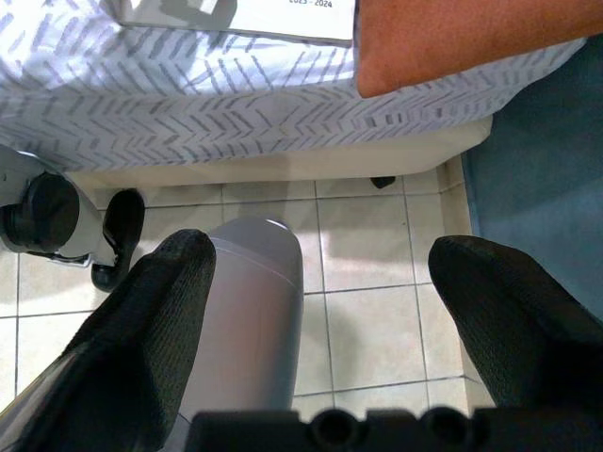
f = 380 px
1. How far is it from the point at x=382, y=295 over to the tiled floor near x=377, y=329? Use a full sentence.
The tiled floor near x=377, y=329 lies at a distance from the point at x=382, y=295 of about 6.9 centimeters.
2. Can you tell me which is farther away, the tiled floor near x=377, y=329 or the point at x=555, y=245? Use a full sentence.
Given the tiled floor near x=377, y=329 and the point at x=555, y=245, the farther one from the lens is the tiled floor near x=377, y=329.
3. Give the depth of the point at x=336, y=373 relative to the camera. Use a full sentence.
The z-distance from the camera to the point at x=336, y=373 is 75.5 centimeters.
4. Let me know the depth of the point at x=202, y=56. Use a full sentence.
From the viewpoint of this photo, the point at x=202, y=56 is 32.0 centimeters away.
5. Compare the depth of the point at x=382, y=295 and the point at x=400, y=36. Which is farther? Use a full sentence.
Ranking the point at x=382, y=295 and the point at x=400, y=36 by depth, the farther comes out as the point at x=382, y=295.
